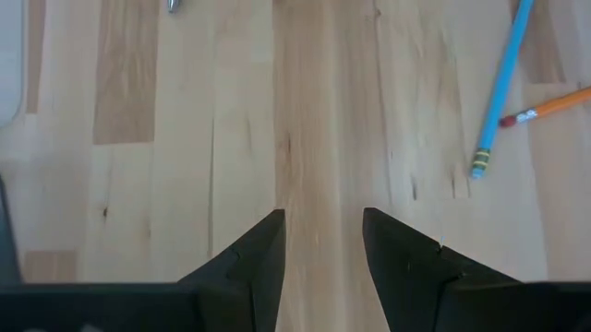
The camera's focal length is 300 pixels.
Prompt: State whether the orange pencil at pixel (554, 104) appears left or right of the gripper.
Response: right

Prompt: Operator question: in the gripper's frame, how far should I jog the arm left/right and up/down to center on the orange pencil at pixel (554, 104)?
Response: right by 16.4 cm, up by 2.5 cm

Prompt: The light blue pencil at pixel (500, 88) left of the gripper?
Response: nope

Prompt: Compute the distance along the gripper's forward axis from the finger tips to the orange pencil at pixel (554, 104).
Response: about 10.8 cm

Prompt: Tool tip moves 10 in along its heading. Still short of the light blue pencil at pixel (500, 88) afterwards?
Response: nope

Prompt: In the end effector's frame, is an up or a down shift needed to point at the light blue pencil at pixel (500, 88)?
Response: up

